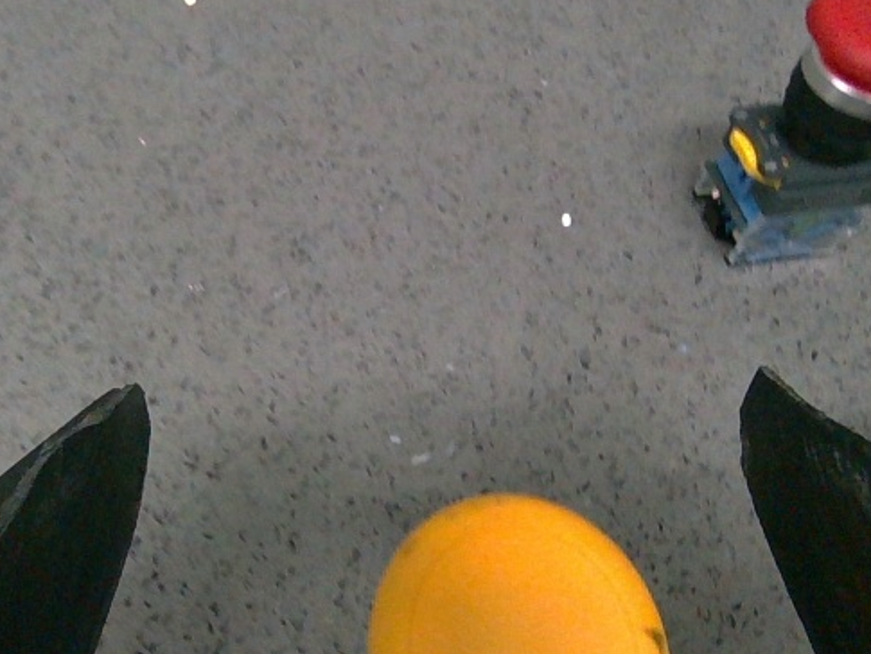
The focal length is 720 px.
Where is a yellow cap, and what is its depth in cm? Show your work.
Position in the image: (507, 583)
Edges: (381, 583), (643, 583)
Size in the image = 643 - 381 = 262 px
Real size ≈ 3.4 cm
Depth = focal length · real size / size in the image = 720 · 3.4 / 262 = 9.3 cm
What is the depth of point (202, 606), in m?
0.160
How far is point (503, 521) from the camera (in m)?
0.097
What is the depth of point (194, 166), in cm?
23.6
